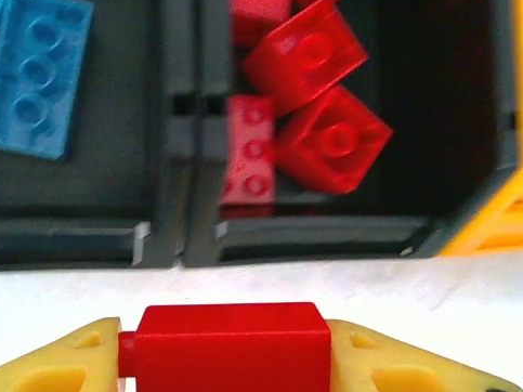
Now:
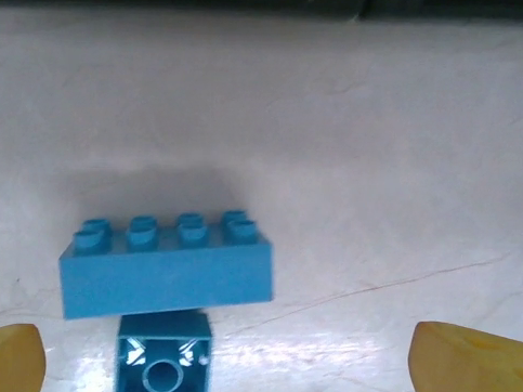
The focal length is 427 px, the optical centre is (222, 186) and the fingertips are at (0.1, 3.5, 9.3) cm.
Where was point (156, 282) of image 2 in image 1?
out of view
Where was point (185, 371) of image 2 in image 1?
out of view
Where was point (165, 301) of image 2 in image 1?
out of view
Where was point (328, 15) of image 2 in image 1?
[153, 269]
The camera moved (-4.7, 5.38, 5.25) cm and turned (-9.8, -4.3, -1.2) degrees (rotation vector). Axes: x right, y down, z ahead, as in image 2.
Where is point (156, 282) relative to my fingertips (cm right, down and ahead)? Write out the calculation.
Same point in image 1: out of view, so can't triangulate
Depth ≈ 12.7 cm
Right of the camera = (x - centre x) · depth / focal length = (156 - 222) · 12.7 / 427 = -2.0 cm
Down from the camera = (y - centre y) · depth / focal length = (282 - 186) · 12.7 / 427 = 2.9 cm
From the fingertips = (right, down, depth) - fingertips = (-2.0, 2.9, 12.7) - (0.1, 3.5, 9.3) = (-2.1, -0.6, 3.4) cm
Between the fingers? no
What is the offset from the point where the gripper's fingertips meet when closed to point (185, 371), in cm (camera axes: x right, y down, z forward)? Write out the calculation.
Same point in image 1: out of view, so can't triangulate
Depth ≈ 14.6 cm
Right of the camera = (x - centre x) · depth / focal length = (185 - 222) · 14.6 / 427 = -1.3 cm
Down from the camera = (y - centre y) · depth / focal length = (371 - 186) · 14.6 / 427 = 6.3 cm
From the fingertips = (right, down, depth) - fingertips = (-1.3, 6.3, 14.6) - (0.1, 3.5, 9.3) = (-1.4, 2.8, 5.3) cm
Between the fingers? no
